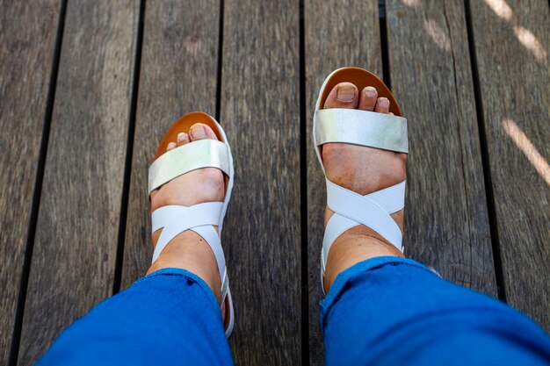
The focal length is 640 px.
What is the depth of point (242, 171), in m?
0.64
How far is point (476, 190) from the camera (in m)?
0.62
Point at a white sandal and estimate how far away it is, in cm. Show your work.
Position in the image: (362, 136)
Endpoints: (325, 294), (357, 68)
Size in the image = √((357 - 325)² + (294 - 68)²) = 228 px
Real size ≈ 22.0 cm
Distance from the camera = focal length · real size / size in the image = 640 · 22.0 / 228 = 61.8 cm
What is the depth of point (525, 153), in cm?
62.6
